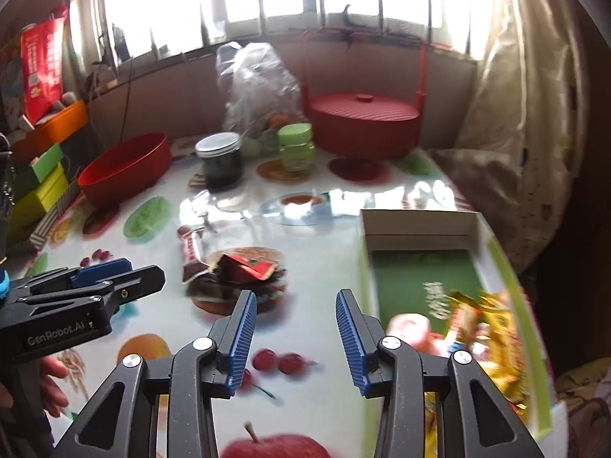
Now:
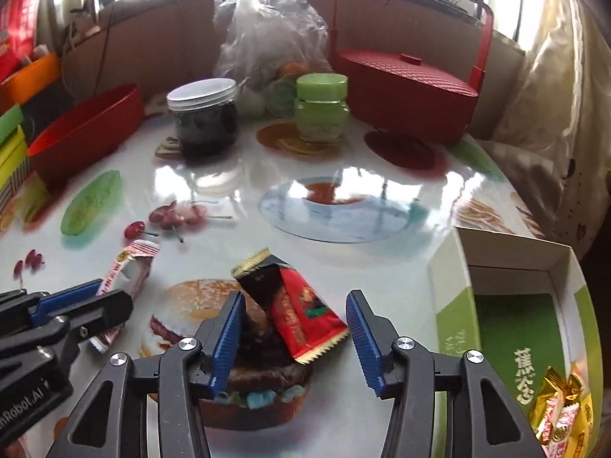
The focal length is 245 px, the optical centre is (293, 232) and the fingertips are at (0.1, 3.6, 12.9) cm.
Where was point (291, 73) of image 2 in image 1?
[276, 123]
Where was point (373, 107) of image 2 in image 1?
[333, 141]
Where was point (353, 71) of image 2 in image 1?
[318, 117]
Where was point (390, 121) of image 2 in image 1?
[346, 150]
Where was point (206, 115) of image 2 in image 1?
[222, 158]
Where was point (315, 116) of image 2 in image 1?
[292, 155]
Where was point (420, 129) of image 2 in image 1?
[370, 152]
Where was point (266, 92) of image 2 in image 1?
[260, 139]
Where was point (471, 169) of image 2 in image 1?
[410, 174]
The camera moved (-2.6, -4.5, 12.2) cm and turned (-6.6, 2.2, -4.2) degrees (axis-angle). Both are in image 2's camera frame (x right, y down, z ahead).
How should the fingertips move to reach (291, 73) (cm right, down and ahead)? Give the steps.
Match in image 1: (276, 123)
Lens distortion: significant, but it mostly cancels in the depth
Corrected for the turn = (276, 123) rotated by (6.6, -2.2, 4.2) degrees = (275, 85)
Parallax in x = 275 - 291 = -16 px
Pixels from centre = 275 - 293 = -18 px
Depth = (focal length × move right - pixels from centre × move ahead) / parallax = (245 × (-2.6) - (-18) × 12.2) / (-16) = (-637 - (-219.6)) / (-16) = -417.4 / (-16) = 26.1 cm
Right of the camera ≈ -0.3 cm
Down from the camera ≈ -20.1 cm
From the fingertips = (right, down, depth) - fingertips = (-0.3, -20.1, 26.1) - (0.1, 3.6, 12.9) = (-0.4, -23.7, 13.2) cm
Between the fingers? no
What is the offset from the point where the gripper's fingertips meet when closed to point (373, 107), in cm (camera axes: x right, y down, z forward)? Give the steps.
Match in image 1: (333, 141)
Lens distortion: too large to triangulate
Depth ≈ 25.2 cm
Right of the camera ≈ 9.4 cm
Down from the camera ≈ -14.8 cm
From the fingertips = (right, down, depth) - fingertips = (9.4, -14.8, 25.2) - (0.1, 3.6, 12.9) = (9.3, -18.4, 12.3) cm
Between the fingers? no
